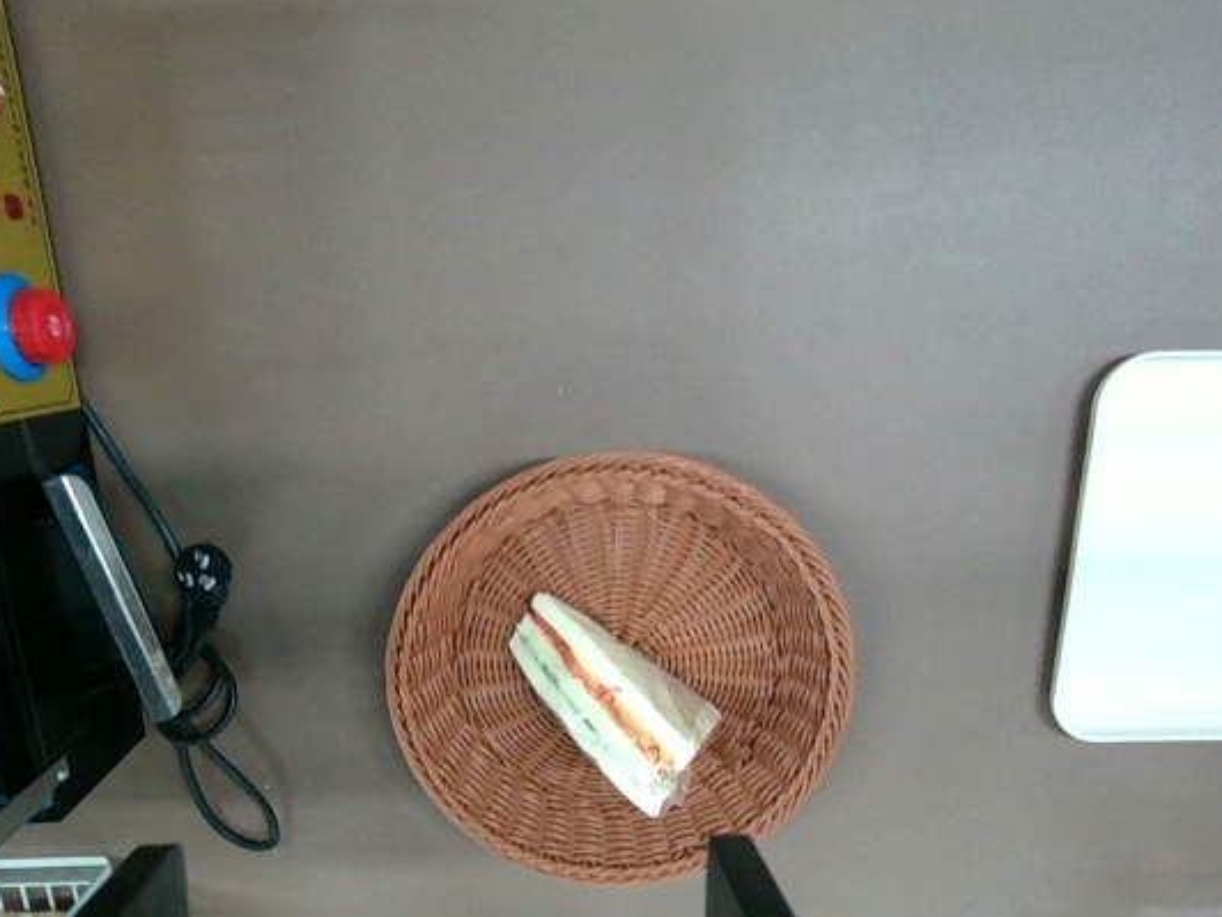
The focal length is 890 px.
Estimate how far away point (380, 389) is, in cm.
56.5
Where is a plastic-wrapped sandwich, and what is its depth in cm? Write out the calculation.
Position in the image: (630, 713)
Opposite edges: (575, 741), (637, 652)
Size in the image = √((637 − 575)² + (741 − 652)²) = 108 px
Actual size ≈ 6.7 cm
Distance from the camera = focal length × actual size / size in the image = 890 × 6.7 / 108 = 55.2 cm
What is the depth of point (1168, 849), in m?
0.65
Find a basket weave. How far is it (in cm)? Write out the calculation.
Position in the image: (664, 548)
Opposite edges: (387, 667), (853, 667)
Size in the image = 853 − 387 = 466 px
Actual size ≈ 29.1 cm
Distance from the camera = focal length × actual size / size in the image = 890 × 29.1 / 466 = 55.6 cm
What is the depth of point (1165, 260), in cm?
54.0
